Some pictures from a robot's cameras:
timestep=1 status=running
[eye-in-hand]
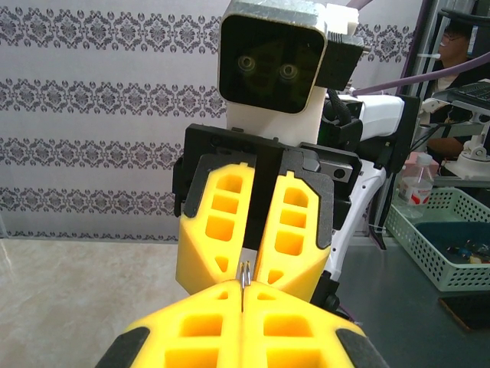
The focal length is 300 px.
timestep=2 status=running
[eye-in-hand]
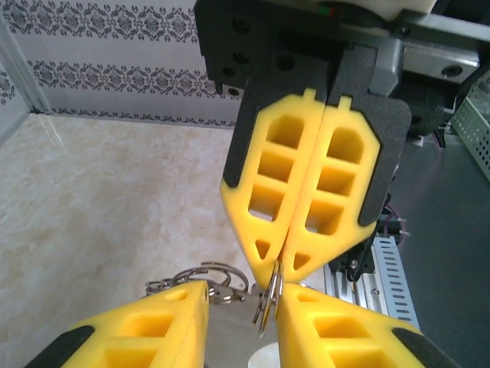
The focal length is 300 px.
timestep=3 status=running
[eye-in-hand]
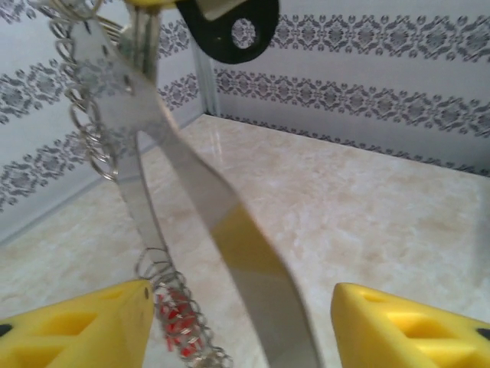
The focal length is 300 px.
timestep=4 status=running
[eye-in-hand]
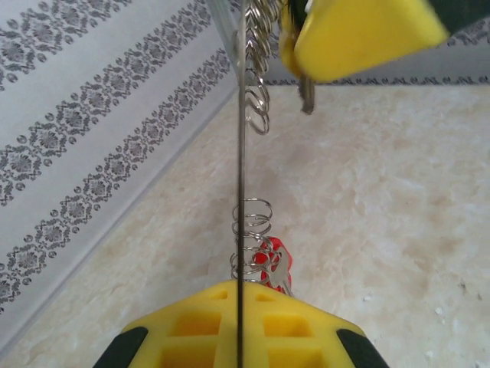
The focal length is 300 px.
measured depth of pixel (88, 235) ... 62.5 cm
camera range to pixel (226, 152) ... 66.6 cm
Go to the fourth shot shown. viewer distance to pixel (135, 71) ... 64.5 cm
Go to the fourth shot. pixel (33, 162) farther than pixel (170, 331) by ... 46.4 cm
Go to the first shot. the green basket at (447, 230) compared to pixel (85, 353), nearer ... pixel (85, 353)
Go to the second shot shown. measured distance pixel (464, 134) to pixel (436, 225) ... 27.8 cm
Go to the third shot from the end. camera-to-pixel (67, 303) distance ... 44.2 cm
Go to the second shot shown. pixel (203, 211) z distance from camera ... 55.9 cm
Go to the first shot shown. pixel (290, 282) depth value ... 10.5 cm
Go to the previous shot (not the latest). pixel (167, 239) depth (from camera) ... 48.8 cm
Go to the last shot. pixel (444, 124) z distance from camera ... 49.6 cm
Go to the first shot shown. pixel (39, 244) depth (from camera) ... 72.9 cm
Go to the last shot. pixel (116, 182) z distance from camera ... 65.7 cm
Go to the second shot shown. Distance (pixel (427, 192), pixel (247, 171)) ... 61.9 cm
